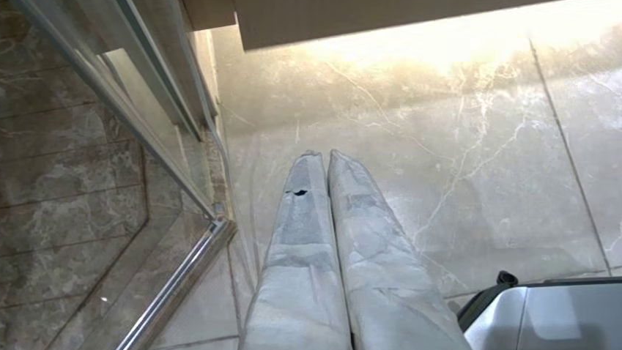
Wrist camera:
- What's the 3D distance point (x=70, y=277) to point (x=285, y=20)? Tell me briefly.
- 19.5 in or so.
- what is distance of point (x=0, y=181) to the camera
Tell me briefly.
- The depth is 29.8 in.
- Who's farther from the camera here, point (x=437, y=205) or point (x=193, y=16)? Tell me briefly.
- Point (x=437, y=205) is the farther one.
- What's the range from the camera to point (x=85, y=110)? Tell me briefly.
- 32.0 in.
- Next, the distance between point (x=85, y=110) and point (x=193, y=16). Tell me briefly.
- It comes to 12.9 in.
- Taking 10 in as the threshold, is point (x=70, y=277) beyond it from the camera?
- Yep.
